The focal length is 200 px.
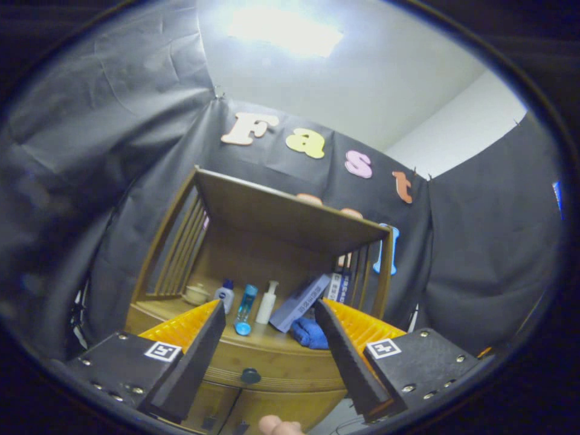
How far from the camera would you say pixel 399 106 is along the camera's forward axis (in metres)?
1.761

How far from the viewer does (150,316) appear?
260mm

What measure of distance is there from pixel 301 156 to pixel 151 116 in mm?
813

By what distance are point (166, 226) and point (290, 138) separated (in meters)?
0.979

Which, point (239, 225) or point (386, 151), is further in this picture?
point (386, 151)

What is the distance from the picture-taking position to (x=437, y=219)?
3.586 feet

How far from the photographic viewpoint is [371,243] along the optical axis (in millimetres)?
593

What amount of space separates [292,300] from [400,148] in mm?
2645

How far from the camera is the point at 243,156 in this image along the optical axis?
946 millimetres

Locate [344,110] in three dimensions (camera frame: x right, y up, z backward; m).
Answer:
(0.682, 1.487, -1.998)

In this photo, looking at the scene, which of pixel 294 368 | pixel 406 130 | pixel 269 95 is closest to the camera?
pixel 294 368

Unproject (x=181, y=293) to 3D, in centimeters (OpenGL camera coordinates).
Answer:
(-35.7, -28.9, -53.9)

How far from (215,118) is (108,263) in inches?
41.23

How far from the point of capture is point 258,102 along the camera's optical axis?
6.395 ft

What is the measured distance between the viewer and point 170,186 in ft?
2.384

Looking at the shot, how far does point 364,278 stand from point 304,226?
0.255m

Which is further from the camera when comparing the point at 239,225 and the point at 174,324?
the point at 239,225

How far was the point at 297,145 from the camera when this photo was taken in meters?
1.097

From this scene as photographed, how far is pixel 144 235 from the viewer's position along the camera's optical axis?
0.607m

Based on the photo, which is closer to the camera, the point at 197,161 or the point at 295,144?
the point at 197,161

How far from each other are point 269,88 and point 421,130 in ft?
6.448

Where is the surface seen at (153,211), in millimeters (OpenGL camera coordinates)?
(-539, 33, -654)

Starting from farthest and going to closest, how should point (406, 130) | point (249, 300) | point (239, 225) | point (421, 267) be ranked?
point (406, 130)
point (421, 267)
point (239, 225)
point (249, 300)
